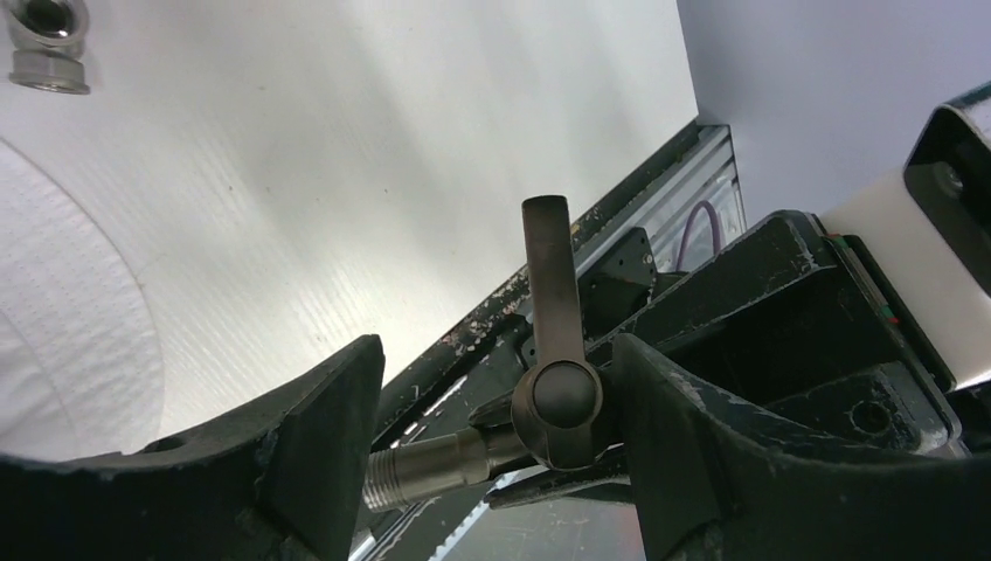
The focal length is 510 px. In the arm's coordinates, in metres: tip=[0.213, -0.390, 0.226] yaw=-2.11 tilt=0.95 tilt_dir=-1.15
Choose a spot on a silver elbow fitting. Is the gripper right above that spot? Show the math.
Silver elbow fitting: pixel (49, 32)
Where the gripper would land: (496, 345)
Offset right in the picture ≈ -0.095 m
Offset up in the picture ≈ 0.110 m
Picture right, in the arm's axes = (cos(yaw), sin(yaw)) = (cos(-2.11), sin(-2.11)) = (-0.513, -0.858)
Picture up, in the arm's axes = (-sin(yaw), cos(yaw)) = (0.858, -0.513)
Move = offset right × picture right + offset up × picture up = -0.095 × (-0.513, -0.858) + 0.110 × (0.858, -0.513) = (0.143, 0.025) m
New position = tip + move = (0.213, -0.390) + (0.143, 0.025) = (0.356, -0.365) m
Length of the move = √(0.143² + 0.025²) = 0.145 m
Lined up (within 0.02 m)? 0.145 ≥ 0.02, so no
